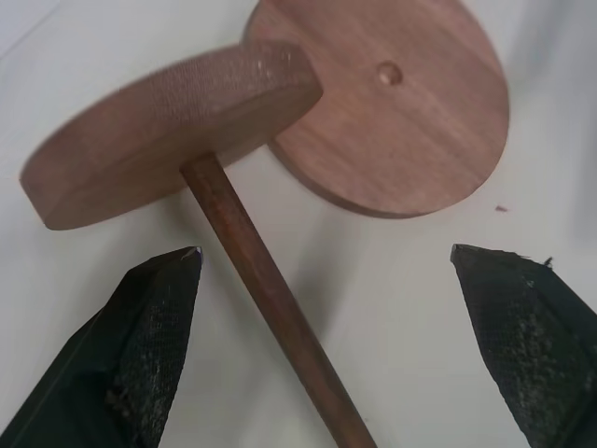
Looking at this photo, what's the depth of pixel (526, 49) in cm? Round it.
Answer:
24
Find which of pixel (512, 105) and pixel (337, 17) lies farther from the camera.
Answer:
pixel (512, 105)
What's the as-the-crow-flies distance from pixel (129, 231) to pixel (478, 192) in cm? Round it.
Answer:
19
What's the depth of pixel (129, 231) in this frame in cm? Round it.
Answer:
17
what depth is pixel (166, 119) at
Measure in cm. Round it.
Answer:
9
I'd like the distance from the camera to pixel (478, 192). Measure in cm. Round it.
Answer:
22
How far is pixel (512, 105) from pixel (166, 119) in cm? Round it.
Answer:
23
Give me the range from the camera to pixel (264, 54). Measure in cm. Round it.
Answer:
9
